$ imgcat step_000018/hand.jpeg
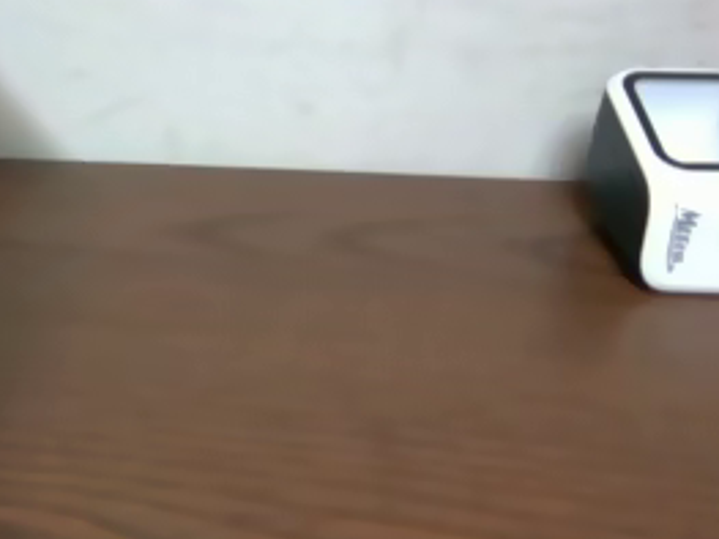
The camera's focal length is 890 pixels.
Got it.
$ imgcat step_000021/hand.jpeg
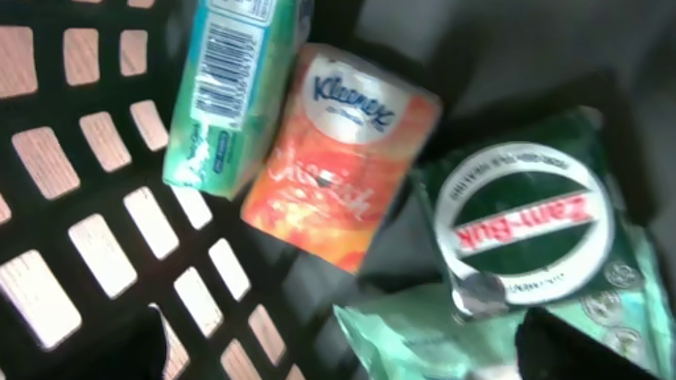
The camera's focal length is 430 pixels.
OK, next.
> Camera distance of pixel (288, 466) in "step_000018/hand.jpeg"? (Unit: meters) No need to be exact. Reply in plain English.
The camera sees pixel (288, 466) in "step_000018/hand.jpeg" at a depth of 0.36 m.
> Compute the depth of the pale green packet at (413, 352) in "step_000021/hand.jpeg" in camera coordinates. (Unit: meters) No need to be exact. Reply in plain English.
Looking through the camera, the pale green packet at (413, 352) in "step_000021/hand.jpeg" is about 0.18 m away.
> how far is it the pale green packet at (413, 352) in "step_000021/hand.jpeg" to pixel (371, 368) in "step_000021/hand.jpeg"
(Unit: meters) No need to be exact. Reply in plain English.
Taking depth into account, the pale green packet at (413, 352) in "step_000021/hand.jpeg" and pixel (371, 368) in "step_000021/hand.jpeg" are 0.03 m apart.
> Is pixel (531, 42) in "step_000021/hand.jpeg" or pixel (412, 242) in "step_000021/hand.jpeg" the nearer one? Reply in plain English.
Between pixel (412, 242) in "step_000021/hand.jpeg" and pixel (531, 42) in "step_000021/hand.jpeg", the nearer to the camera turns out to be pixel (531, 42) in "step_000021/hand.jpeg".
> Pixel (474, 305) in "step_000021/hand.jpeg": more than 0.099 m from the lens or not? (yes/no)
yes
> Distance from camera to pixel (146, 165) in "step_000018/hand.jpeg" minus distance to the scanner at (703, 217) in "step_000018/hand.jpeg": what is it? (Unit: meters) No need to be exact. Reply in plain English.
The extra depth of pixel (146, 165) in "step_000018/hand.jpeg" over the scanner at (703, 217) in "step_000018/hand.jpeg" is 0.11 m.
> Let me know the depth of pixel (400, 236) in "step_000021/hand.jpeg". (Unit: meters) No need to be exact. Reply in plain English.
From where the picture was taken, pixel (400, 236) in "step_000021/hand.jpeg" is about 0.19 m away.
